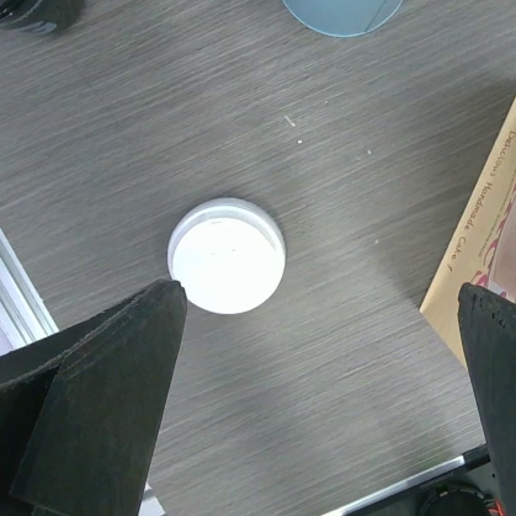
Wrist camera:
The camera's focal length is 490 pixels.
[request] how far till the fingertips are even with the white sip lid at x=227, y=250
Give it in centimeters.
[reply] Roughly 14.0 cm
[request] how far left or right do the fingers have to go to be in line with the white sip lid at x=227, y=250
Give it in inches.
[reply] 2.9 in to the left
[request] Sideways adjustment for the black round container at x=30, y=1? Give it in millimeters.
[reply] 169 mm to the left
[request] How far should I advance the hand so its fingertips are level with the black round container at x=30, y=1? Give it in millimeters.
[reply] Roughly 198 mm
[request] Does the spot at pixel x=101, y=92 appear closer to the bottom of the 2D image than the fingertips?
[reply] No
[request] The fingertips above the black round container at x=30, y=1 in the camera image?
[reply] No
